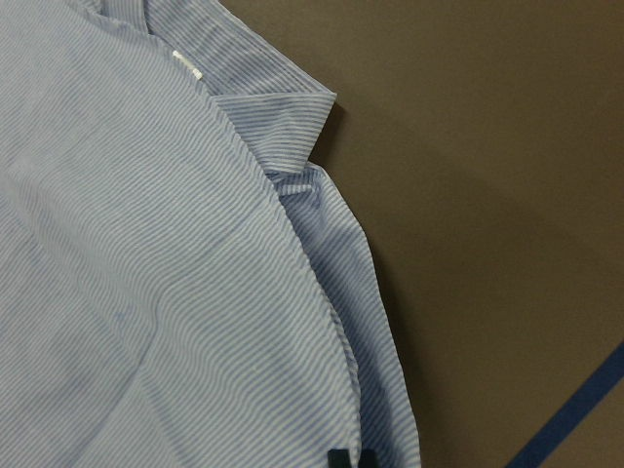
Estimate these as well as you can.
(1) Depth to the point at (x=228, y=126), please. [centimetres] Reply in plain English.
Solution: The point at (x=228, y=126) lies at roughly 22.3 centimetres from the camera.
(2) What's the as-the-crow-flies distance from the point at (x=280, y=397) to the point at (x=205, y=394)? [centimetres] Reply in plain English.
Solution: The distance from the point at (x=280, y=397) to the point at (x=205, y=394) is 4.3 centimetres.
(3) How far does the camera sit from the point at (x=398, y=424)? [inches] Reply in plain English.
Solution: The camera sees the point at (x=398, y=424) at a depth of 7.3 inches.
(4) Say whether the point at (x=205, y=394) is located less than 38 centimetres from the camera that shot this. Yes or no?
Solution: yes
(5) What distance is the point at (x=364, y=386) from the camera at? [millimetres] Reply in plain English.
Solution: The camera sees the point at (x=364, y=386) at a depth of 199 millimetres.
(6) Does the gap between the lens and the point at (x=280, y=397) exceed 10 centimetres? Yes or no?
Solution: yes
